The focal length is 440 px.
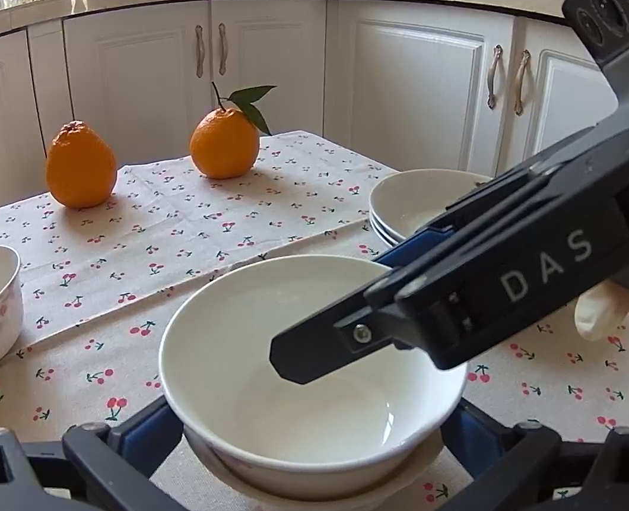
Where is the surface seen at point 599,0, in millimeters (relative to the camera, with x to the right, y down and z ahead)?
(98, -92, 112)

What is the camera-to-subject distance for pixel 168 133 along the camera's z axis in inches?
43.62

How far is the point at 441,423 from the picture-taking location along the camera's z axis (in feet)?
0.37

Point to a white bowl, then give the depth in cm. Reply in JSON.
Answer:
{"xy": [302, 416], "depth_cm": 16.9}

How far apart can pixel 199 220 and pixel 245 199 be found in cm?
6.2

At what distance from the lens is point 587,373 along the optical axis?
0.25 metres

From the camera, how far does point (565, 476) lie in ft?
0.26

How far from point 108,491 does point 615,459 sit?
99 millimetres

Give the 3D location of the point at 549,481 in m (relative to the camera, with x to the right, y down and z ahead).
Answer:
(0.052, 0.048, 0.078)

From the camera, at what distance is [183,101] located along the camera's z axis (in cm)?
109.3

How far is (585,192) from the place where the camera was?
7.4 centimetres

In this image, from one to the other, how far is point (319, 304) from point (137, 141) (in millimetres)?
1039

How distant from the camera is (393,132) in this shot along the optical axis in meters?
1.16

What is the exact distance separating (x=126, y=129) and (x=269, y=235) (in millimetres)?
838

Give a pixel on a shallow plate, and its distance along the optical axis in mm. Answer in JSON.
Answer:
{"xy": [328, 507], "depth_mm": 112}

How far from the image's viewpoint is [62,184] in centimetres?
40.2

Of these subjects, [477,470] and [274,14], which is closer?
[477,470]

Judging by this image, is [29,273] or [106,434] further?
[29,273]

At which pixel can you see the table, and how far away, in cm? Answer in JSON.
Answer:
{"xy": [175, 229], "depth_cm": 39.5}

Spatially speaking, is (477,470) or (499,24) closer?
(477,470)
